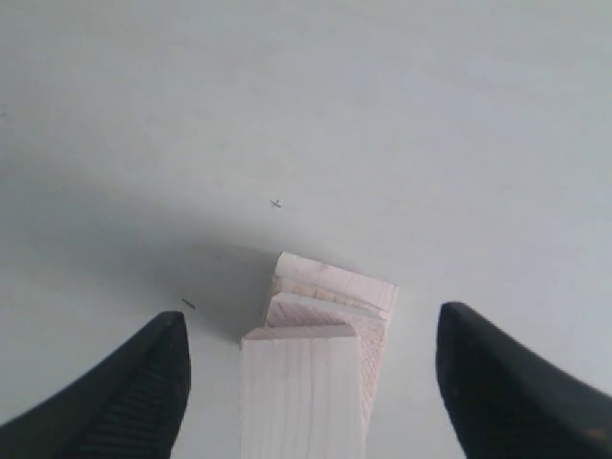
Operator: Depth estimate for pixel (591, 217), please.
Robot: about 377 mm
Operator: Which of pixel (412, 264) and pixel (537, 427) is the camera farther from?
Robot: pixel (412, 264)
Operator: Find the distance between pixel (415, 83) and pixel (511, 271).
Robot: about 171 mm
